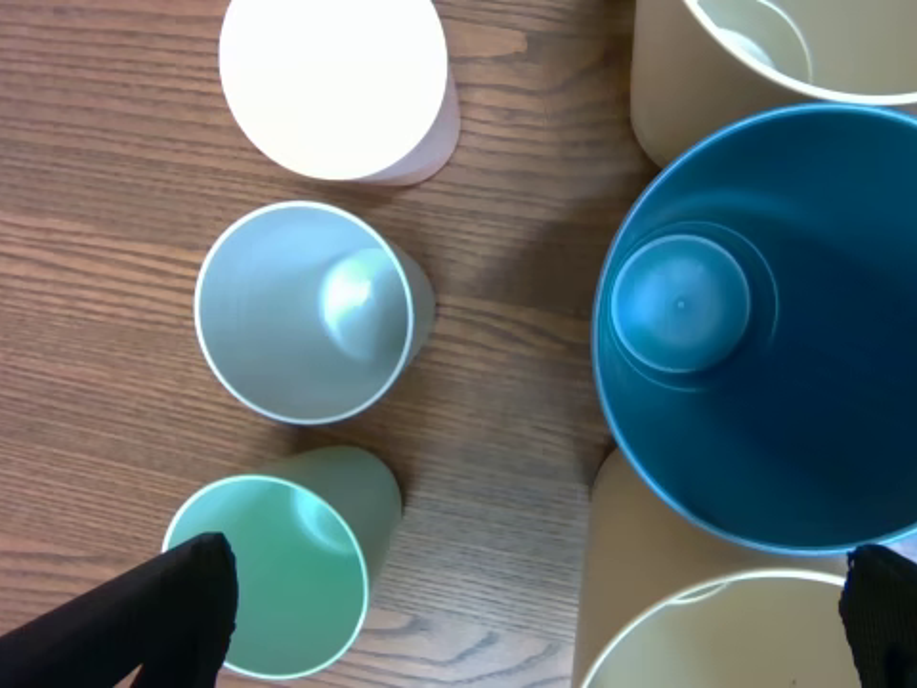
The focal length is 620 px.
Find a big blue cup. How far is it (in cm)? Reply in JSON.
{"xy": [824, 318], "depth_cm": 21.5}
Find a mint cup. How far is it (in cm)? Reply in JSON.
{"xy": [306, 516], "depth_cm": 30.4}
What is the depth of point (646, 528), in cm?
17.1
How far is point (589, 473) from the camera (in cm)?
29.7
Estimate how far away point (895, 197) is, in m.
0.145
